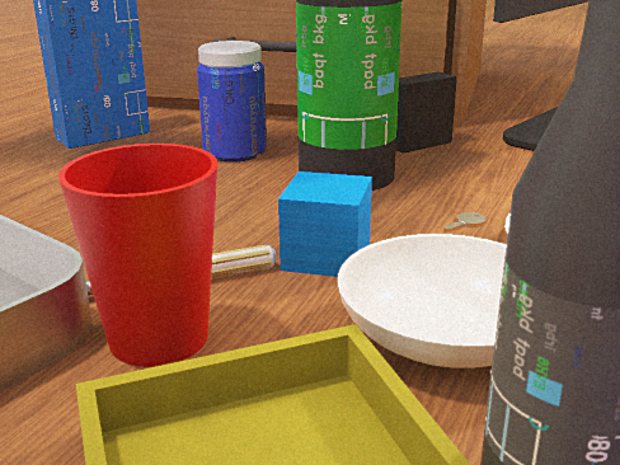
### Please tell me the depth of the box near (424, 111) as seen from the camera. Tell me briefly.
Depth: 70.5 cm.

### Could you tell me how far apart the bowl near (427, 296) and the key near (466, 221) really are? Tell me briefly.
12.6 cm or so.

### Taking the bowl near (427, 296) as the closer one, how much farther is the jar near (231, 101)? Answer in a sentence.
The jar near (231, 101) is farther by 21.6 cm.

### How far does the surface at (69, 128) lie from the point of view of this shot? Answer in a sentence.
That's 72.8 cm.

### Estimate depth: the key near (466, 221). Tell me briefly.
Somewhere near 55.1 cm.

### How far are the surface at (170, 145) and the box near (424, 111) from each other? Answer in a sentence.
That's roughly 36.7 cm.

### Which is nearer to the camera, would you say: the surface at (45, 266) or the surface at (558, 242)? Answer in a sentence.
Pretty sure it's the surface at (558, 242).

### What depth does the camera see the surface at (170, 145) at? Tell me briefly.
Close to 40.1 cm.

